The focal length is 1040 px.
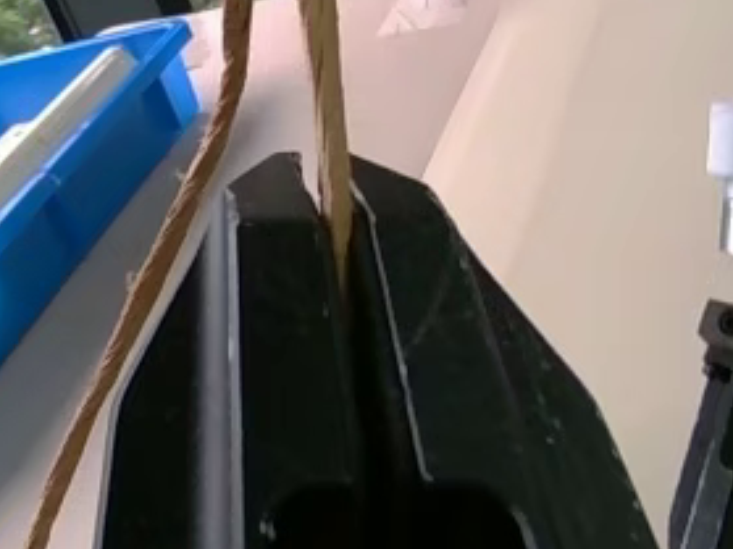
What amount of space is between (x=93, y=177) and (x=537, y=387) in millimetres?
467

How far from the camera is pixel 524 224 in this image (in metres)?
0.413

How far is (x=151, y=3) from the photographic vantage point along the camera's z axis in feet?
3.869

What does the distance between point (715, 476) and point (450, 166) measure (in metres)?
0.281

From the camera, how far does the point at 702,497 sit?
201 millimetres

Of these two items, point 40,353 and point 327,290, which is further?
point 40,353

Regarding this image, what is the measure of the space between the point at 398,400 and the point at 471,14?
58.8cm

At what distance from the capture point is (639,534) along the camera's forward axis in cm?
6.9

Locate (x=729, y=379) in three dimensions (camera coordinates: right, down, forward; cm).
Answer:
(6.6, 1.9, 20.5)

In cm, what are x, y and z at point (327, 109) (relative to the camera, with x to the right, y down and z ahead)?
(-0.3, -1.3, 8.2)

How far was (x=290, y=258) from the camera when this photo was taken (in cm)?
7.2

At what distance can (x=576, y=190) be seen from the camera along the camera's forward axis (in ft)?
1.385

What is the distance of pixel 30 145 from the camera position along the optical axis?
0.502m

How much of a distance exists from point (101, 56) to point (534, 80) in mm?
238

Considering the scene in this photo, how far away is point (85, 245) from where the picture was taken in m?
0.506
